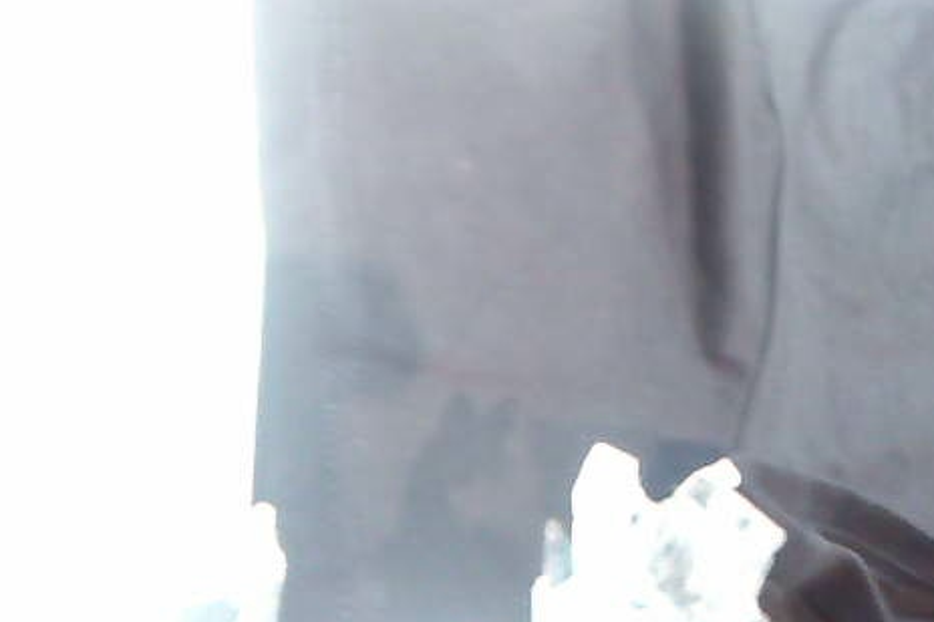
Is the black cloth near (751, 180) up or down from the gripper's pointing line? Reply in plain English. In the tool frame, pointing straight at the black cloth near (751, 180) requires the gripper to move down.
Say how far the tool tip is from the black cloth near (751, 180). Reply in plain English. The distance separating the black cloth near (751, 180) from the fingertips is 19.0 centimetres.
